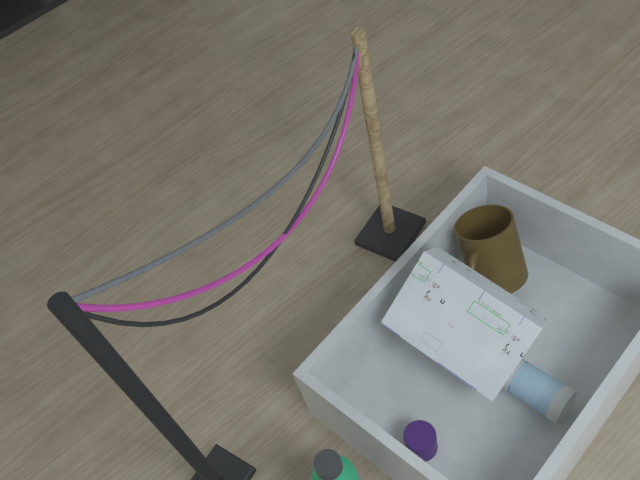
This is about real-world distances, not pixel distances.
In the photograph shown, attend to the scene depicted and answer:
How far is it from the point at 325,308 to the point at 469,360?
0.269 metres

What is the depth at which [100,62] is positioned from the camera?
152.1cm

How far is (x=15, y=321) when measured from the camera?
1145 millimetres

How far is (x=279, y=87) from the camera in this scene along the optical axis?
54.00 inches

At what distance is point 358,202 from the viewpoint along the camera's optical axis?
1.167 meters

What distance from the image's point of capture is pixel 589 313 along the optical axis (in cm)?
97.5

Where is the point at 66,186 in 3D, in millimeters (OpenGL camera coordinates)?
(-461, 97, -1311)

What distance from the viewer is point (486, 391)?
84.7 cm

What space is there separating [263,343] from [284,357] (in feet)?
0.134

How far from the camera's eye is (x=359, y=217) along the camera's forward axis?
1148 mm

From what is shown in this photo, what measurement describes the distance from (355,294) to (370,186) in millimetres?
209

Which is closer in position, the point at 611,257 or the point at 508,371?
the point at 508,371

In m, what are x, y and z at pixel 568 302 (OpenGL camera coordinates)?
(0.342, -0.086, -0.991)

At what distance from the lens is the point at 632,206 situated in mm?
1070

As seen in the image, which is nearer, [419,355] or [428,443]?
[428,443]

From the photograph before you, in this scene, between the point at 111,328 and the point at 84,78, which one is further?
the point at 84,78

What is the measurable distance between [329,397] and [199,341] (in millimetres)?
292

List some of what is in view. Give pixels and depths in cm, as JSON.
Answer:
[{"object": "box", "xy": [463, 321], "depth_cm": 85.2}, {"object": "mug", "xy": [494, 251], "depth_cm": 94.2}]
